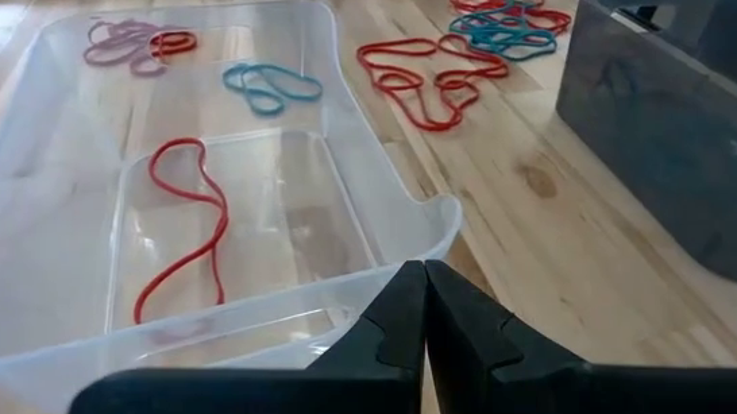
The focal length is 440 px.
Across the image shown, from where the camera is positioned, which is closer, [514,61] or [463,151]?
[463,151]

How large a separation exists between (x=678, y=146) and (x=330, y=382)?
0.811 feet

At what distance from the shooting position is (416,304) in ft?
0.258

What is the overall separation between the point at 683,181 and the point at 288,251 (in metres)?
0.205

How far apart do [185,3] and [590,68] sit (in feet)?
1.276

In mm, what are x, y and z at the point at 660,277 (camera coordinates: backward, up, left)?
(-213, -36, -148)

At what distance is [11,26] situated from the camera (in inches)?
15.51

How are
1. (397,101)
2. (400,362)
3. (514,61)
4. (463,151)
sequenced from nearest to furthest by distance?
1. (400,362)
2. (463,151)
3. (397,101)
4. (514,61)

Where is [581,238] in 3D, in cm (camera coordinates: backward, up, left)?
(-23.1, -1.7, -11.5)

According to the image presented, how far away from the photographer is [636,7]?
288 mm

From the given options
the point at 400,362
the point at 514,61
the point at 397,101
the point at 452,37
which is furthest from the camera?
the point at 452,37

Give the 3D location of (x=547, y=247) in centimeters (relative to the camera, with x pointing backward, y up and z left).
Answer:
(-22.5, -2.1, -9.4)

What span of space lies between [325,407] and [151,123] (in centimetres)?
30.4

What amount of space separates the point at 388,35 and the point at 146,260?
297mm

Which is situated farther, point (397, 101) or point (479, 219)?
point (397, 101)

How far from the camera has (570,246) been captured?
8.92 inches

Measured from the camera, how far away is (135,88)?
0.326 meters

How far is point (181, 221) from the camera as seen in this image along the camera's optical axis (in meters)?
0.231

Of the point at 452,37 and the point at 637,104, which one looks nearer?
the point at 637,104

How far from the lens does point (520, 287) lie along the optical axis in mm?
206

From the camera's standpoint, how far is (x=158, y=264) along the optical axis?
0.692 feet

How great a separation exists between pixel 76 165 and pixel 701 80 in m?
0.335

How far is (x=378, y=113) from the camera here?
31.2 centimetres
